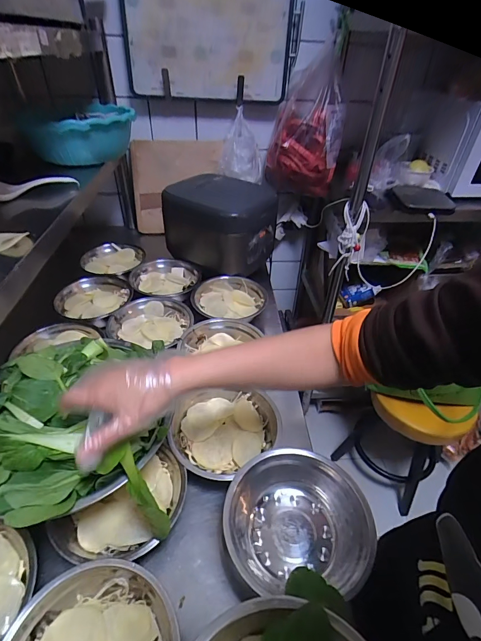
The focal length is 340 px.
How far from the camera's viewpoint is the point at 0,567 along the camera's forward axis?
0.44 meters

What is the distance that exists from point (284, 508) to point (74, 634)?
29.3 cm

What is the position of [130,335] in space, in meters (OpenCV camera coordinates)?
(-0.251, 0.034, 0.781)

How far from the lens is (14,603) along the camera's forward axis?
1.350 feet

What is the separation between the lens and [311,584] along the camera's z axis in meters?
0.35

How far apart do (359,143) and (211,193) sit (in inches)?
20.00

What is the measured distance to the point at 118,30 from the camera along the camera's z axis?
103.2cm

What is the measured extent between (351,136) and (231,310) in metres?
0.70

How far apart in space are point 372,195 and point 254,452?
2.832 ft

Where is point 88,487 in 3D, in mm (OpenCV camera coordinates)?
(-187, 206, 417)

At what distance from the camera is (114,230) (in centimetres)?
134.9

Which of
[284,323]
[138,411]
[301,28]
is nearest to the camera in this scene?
[138,411]

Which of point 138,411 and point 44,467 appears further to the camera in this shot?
point 44,467

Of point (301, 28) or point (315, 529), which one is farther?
point (301, 28)

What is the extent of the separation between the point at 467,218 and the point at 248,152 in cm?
68.7

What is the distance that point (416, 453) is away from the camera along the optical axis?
1.22m

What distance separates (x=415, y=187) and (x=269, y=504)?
0.99m

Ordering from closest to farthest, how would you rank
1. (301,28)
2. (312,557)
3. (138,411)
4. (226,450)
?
(138,411) → (312,557) → (226,450) → (301,28)

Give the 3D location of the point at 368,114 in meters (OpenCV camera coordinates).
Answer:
(0.392, -0.632, 1.067)

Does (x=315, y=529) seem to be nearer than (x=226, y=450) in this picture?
Yes

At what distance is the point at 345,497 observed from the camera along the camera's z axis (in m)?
0.48

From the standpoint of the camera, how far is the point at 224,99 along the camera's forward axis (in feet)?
3.50

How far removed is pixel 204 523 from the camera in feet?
1.72
